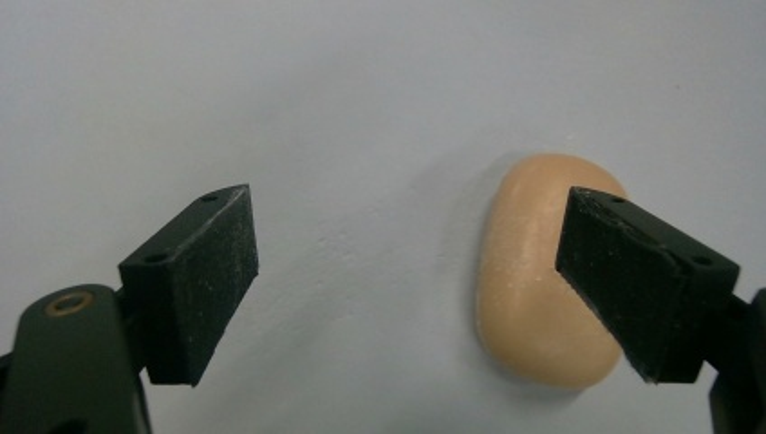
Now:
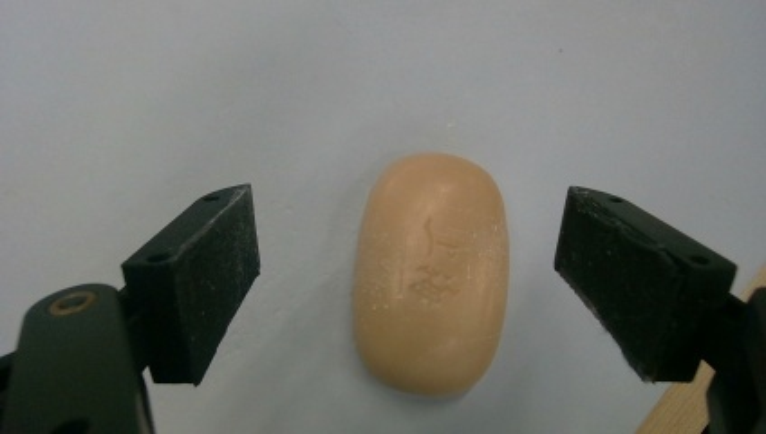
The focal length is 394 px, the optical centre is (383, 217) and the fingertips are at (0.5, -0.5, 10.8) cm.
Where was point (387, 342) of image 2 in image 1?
[520, 322]
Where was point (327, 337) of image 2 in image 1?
[440, 317]
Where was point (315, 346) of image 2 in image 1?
[427, 324]
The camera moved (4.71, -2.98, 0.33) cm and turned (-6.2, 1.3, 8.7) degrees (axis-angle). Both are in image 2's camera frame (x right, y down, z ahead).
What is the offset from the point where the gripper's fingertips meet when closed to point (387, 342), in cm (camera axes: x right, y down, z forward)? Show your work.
In image 1: (520, 322)
Lens distortion: small
With the camera's turn undone = (520, 322) rotated by (6.2, -1.3, -8.7) degrees = (518, 257)
Parallax in x = 518 − 387 = 131 px
Pixels from centre = 518 − 383 = 135 px
Depth = (focal length × move right − pixels from centre × move ahead) ÷ parallax = (394 × 4.71 − 135 × 0.33) ÷ 131 = (1855.74 − 44.55) ÷ 131 = 1811.19 ÷ 131 = 13.8 cm
Right of the camera = (x − centre x) × depth ÷ focal length = (387 − 383) × 13.8 ÷ 394 = 0.1 cm
Down from the camera = (y − centre y) × depth ÷ focal length = (342 − 217) × 13.8 ÷ 394 = 4.4 cm
Offset = (right, down, depth) − fingertips = (0.1, 4.4, 13.8) − (0.5, -0.5, 10.8) = (-0.4, 4.9, 3.0) cm
Between the fingers? no
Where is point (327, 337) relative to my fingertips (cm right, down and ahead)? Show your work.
In image 1: (440, 317)
Lens distortion: small
With the camera's turn undone = (440, 317) rotated by (6.2, -1.3, -8.7) degrees = (441, 264)
Parallax in x = 441 − 327 = 114 px
Pixels from centre = 441 − 383 = 58 px
Depth = (focal length × move right − pixels from centre × move ahead) ÷ parallax = (394 × 4.71 − 58 × 0.33) ÷ 114 = (1855.74 − 19.14) ÷ 114 = 1836.6 ÷ 114 = 16.1 cm
Right of the camera = (x − centre x) × depth ÷ focal length = (327 − 383) × 16.1 ÷ 394 = -2.3 cm
Down from the camera = (y − centre y) × depth ÷ focal length = (337 − 217) × 16.1 ÷ 394 = 4.9 cm
Offset = (right, down, depth) − fingertips = (-2.3, 4.9, 16.1) − (0.5, -0.5, 10.8) = (-2.8, 5.4, 5.3) cm
Between the fingers? no
